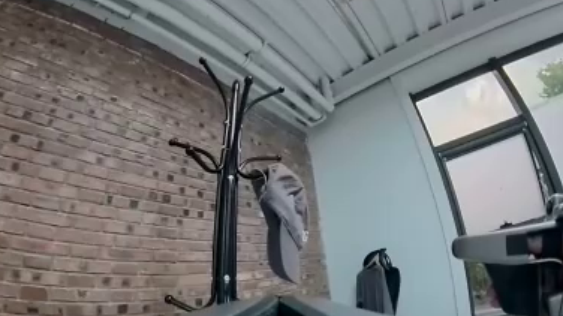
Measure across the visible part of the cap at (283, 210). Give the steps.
Actual span ≈ 28.1 cm
Endpoints: (274, 163), (298, 283)
Span in pixels = √((298 − 274)² + (283 − 163)²) = 122 px
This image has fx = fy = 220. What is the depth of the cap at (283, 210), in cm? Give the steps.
Distance from the camera = focal length × actual span ÷ span in pixels = 220 × 28.1 ÷ 122 = 50.7 cm
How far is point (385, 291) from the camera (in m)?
1.337
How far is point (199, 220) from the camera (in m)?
1.217
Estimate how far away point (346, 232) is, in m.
2.076
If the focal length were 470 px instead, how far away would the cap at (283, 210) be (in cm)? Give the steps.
Distance from the camera = focal length × actual span ÷ span in pixels = 470 × 28.1 ÷ 122 = 108.3 cm
